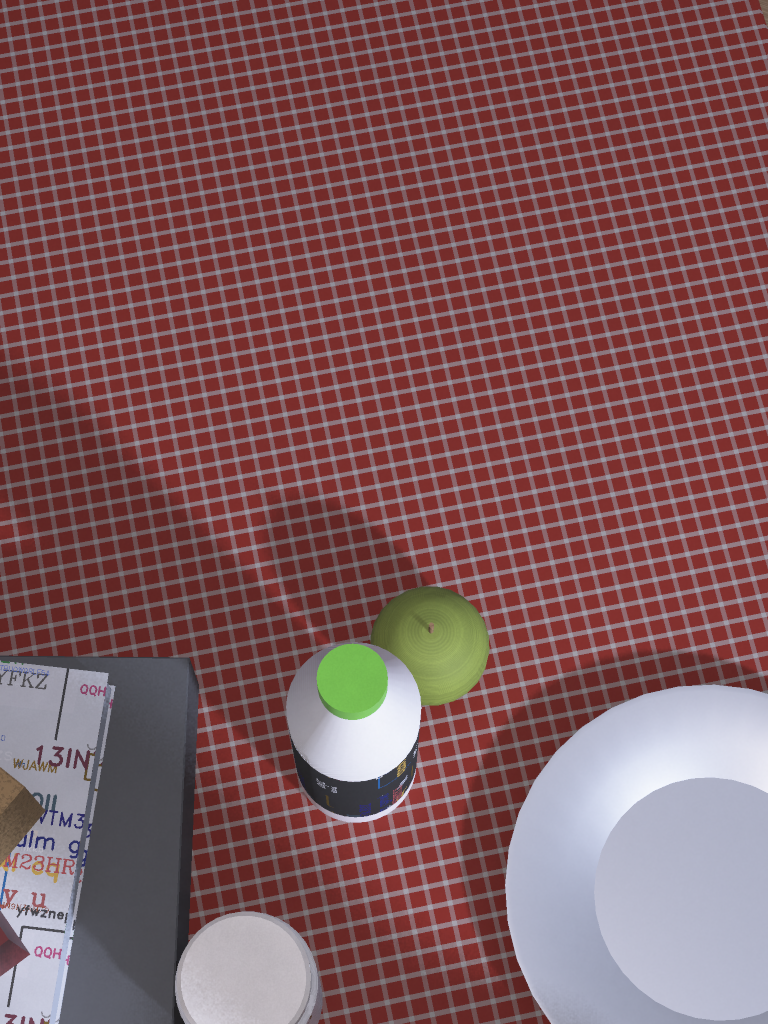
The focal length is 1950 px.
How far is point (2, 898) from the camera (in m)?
0.877
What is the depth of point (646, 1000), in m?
0.937
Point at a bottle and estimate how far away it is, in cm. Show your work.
Location: (354, 730)
Endpoints: (289, 732), (418, 732)
Size in pixels = 418 - 289 = 129 px
Actual size ~ 5.7 cm
Depth = focal length * actual size / size in pixels = 1950 * 5.7 / 129 = 86.2 cm
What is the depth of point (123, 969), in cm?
89.2
